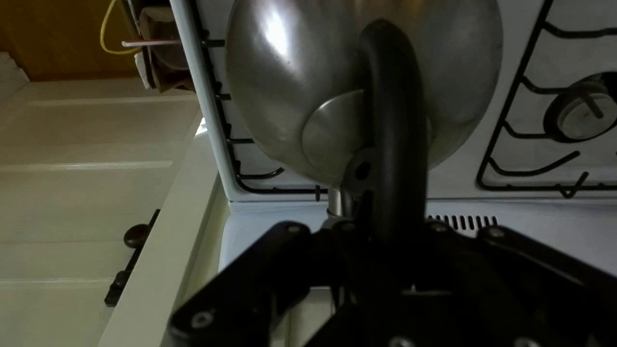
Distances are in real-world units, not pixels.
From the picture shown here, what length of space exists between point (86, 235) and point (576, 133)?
93.0 centimetres

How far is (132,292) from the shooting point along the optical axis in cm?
54.1

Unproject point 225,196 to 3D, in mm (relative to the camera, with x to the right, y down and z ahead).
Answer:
(-172, 43, 715)

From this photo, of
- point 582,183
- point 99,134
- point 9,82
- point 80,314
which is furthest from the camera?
point 9,82

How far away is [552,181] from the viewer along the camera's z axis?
48.3 centimetres

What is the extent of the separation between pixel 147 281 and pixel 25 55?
135.8 centimetres

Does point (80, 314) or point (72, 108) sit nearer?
point (80, 314)

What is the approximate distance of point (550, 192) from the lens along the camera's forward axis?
0.491 meters

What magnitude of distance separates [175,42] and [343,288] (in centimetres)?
57.4

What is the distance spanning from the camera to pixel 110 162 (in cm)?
101.3

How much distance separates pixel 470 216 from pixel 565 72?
209 millimetres

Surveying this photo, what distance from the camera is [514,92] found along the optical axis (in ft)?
1.297

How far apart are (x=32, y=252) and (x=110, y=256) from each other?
18.8 centimetres

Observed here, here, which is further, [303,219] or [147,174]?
[147,174]

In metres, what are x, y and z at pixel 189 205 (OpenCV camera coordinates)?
(-0.232, 0.057, 0.676)

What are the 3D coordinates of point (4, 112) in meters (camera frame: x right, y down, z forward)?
(-1.113, -0.229, 1.286)

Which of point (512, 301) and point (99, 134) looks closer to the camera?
point (512, 301)

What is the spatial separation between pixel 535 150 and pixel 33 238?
1005 millimetres

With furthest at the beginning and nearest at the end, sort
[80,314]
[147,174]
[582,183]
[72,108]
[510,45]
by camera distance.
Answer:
[72,108], [147,174], [80,314], [582,183], [510,45]

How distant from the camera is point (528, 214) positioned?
19.43 inches

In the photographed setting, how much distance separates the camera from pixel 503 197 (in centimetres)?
50.2

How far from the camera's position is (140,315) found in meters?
0.513

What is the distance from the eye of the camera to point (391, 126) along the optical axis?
0.111 m
